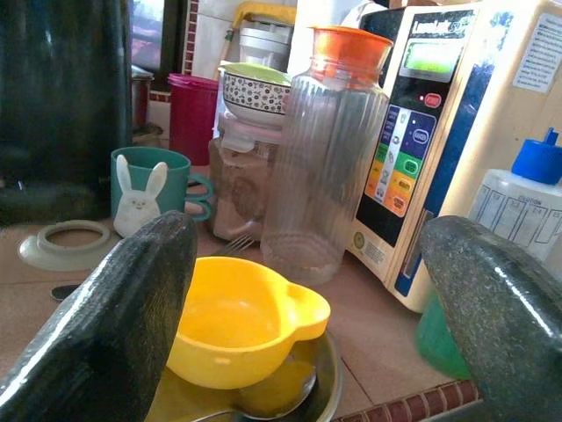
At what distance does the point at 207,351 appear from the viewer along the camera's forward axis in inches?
7.84

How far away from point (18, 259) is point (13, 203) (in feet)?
0.27

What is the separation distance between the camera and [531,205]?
243 millimetres

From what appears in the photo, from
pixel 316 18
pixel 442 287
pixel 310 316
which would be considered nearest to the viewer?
pixel 442 287

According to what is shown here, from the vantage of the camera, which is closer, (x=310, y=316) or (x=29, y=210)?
(x=310, y=316)

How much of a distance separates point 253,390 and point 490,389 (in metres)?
0.19

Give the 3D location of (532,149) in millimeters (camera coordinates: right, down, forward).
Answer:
(180, -40, 250)

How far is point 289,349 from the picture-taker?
23.2cm

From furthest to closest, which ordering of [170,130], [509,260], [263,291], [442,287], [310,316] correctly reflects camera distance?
[170,130] → [263,291] → [310,316] → [442,287] → [509,260]

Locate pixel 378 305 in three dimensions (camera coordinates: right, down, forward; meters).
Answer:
(0.103, 0.104, 0.372)

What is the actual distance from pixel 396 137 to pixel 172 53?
2.058 ft

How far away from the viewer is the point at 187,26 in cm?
76.8

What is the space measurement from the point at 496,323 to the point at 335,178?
0.28 metres

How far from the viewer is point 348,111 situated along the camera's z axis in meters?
0.32

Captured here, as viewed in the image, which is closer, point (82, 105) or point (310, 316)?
point (310, 316)

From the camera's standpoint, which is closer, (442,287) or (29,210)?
(442,287)

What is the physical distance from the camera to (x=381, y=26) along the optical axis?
39.1cm

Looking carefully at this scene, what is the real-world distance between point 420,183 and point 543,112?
10.9 centimetres

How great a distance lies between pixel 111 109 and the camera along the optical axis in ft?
1.30

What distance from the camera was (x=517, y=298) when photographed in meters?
0.06

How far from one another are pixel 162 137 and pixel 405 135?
501 millimetres

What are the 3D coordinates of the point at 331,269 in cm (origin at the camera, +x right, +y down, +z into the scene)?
(5.5, 6.8, 38.2)

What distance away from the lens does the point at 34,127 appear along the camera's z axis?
14.58 inches
